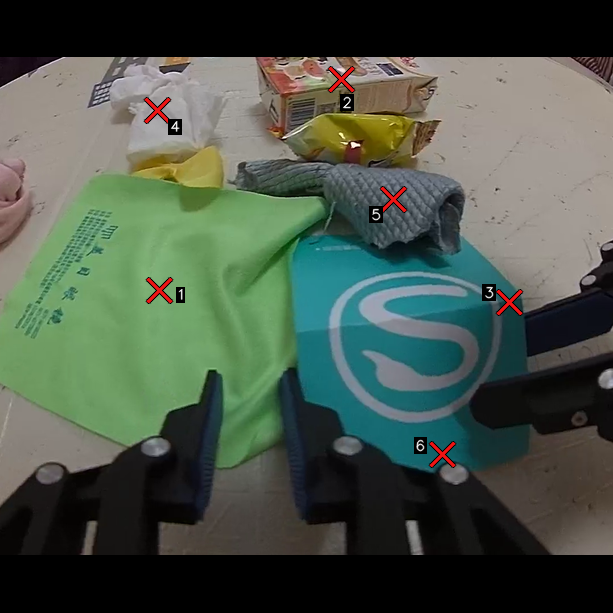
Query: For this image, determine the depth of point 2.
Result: Maybe 18.9 cm.
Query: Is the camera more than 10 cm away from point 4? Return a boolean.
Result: true
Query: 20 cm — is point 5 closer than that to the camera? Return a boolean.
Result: true
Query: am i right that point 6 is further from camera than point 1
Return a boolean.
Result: false
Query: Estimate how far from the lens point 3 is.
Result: Point 3 sits about 12.4 cm away.
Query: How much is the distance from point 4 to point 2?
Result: The distance is about 12.4 cm.
